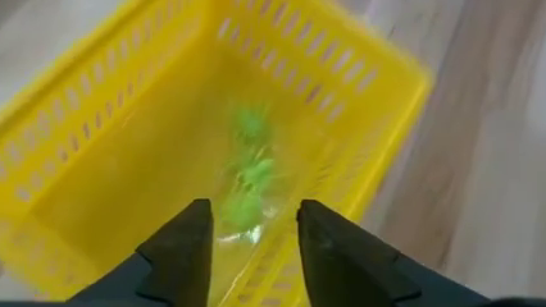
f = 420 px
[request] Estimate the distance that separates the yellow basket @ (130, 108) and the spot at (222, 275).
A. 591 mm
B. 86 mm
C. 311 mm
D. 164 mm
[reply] B. 86 mm
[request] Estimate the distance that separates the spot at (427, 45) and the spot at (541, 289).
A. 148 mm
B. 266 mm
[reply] A. 148 mm
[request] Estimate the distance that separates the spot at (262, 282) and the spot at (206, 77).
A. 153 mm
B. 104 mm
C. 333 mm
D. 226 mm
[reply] B. 104 mm
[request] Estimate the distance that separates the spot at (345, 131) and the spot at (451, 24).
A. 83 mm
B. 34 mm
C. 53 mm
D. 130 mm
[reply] D. 130 mm
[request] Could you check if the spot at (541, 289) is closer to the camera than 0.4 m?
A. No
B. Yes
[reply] B. Yes
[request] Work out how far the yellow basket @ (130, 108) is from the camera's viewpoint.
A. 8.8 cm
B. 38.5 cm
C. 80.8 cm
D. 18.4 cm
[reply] D. 18.4 cm
